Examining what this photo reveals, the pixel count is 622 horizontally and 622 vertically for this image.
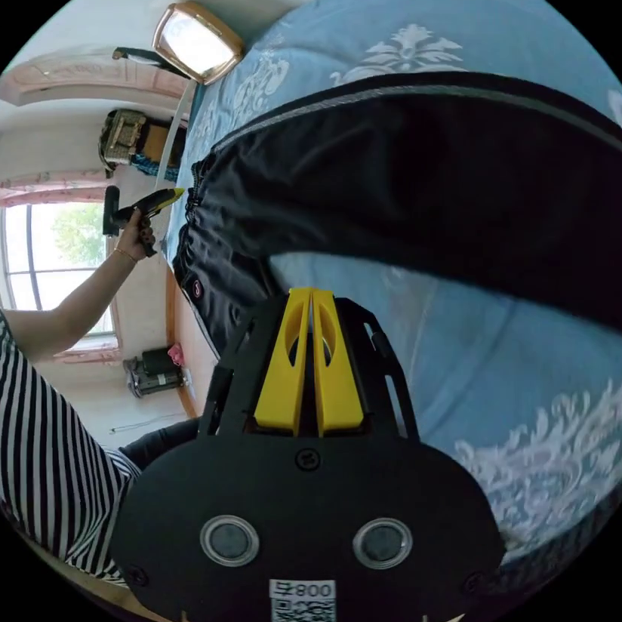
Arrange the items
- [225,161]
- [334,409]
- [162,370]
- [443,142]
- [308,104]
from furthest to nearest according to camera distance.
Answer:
[162,370], [225,161], [308,104], [443,142], [334,409]

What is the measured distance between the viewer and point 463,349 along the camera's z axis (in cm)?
15.6

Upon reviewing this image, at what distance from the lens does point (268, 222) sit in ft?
0.94

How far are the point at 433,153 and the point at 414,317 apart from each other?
15.3 cm

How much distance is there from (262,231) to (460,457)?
1.227ft

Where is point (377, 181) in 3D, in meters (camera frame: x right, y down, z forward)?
(0.065, -0.124, 0.176)

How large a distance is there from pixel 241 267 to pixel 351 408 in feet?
1.05

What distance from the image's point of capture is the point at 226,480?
0.135 ft

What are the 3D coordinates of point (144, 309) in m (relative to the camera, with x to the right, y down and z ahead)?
(-2.730, 0.011, 2.856)

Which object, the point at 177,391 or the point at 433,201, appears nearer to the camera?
the point at 433,201

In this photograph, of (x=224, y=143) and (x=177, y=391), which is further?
(x=177, y=391)

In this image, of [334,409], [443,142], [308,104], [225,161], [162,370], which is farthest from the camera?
[162,370]

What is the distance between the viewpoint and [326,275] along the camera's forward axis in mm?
243

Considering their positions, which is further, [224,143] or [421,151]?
[224,143]

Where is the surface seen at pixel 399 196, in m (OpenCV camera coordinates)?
(0.081, -0.103, 0.166)

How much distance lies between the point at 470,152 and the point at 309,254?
0.677ft

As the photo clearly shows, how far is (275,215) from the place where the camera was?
0.889 ft

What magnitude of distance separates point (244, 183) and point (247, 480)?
1.314 ft

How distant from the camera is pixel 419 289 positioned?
0.18 meters

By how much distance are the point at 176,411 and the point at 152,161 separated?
375.8cm

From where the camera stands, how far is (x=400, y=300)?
192 mm

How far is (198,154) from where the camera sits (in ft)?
1.82

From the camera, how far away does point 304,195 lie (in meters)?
0.24
